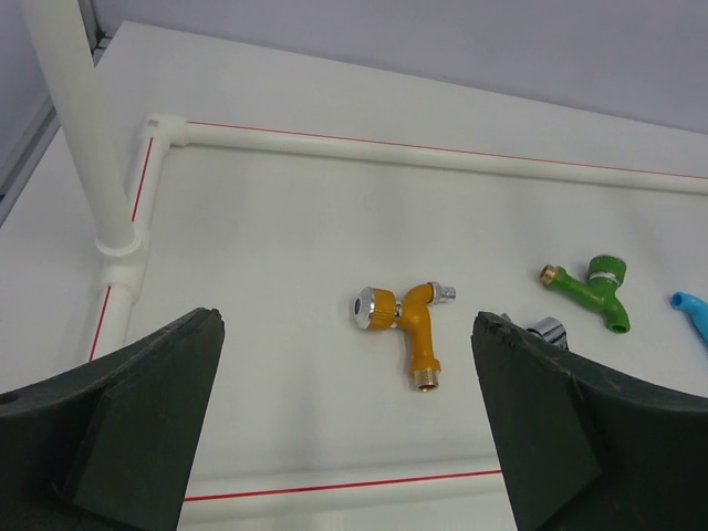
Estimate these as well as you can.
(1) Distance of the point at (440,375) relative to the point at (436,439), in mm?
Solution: Close to 58 millimeters.
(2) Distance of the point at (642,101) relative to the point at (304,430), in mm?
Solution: Close to 812 millimeters.
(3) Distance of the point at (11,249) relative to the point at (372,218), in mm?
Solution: Close to 341 millimeters.
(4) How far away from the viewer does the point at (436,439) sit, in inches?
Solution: About 14 inches.
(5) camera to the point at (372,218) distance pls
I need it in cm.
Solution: Close to 49 centimeters.
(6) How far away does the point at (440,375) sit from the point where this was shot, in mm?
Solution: 395 millimeters.
